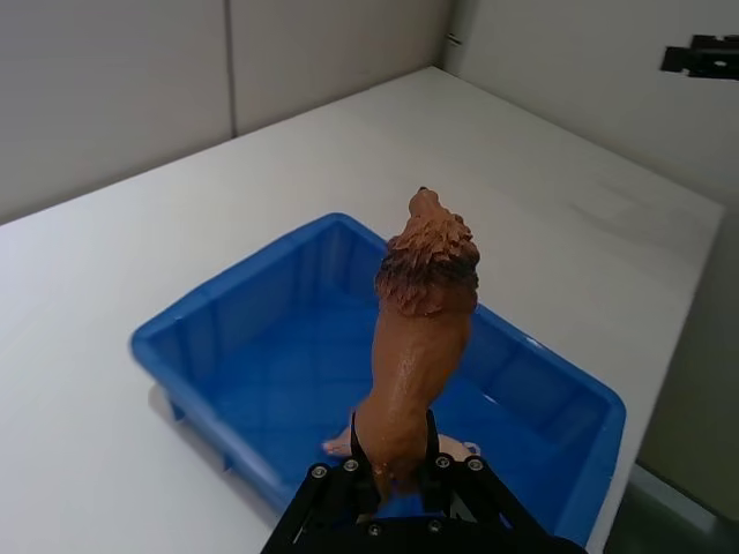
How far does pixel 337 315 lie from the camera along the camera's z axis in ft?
1.190

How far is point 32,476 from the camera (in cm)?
25.0

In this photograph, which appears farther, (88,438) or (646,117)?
(646,117)

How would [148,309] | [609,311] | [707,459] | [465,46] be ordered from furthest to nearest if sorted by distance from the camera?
1. [707,459]
2. [465,46]
3. [609,311]
4. [148,309]

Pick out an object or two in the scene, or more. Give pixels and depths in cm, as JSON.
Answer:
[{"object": "brown lion doll", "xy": [418, 335], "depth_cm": 15.3}, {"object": "blue box", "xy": [255, 347], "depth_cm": 32.6}]

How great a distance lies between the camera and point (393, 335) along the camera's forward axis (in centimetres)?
15.6

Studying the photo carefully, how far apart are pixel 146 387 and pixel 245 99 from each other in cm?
34.9

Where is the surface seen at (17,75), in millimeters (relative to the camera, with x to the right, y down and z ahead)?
(-263, -145, 335)

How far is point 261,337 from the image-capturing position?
33.3 centimetres

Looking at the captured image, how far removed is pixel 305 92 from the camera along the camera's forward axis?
589 millimetres

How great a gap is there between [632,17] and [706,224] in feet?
0.945

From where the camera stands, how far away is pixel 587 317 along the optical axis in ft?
1.360

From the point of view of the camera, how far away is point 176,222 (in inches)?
16.14

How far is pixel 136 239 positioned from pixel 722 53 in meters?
0.495

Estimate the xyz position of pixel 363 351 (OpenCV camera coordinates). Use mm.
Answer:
(-6, 61, 343)

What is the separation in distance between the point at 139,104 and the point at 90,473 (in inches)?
12.63

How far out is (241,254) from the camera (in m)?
0.397

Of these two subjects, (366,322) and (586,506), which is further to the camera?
(366,322)
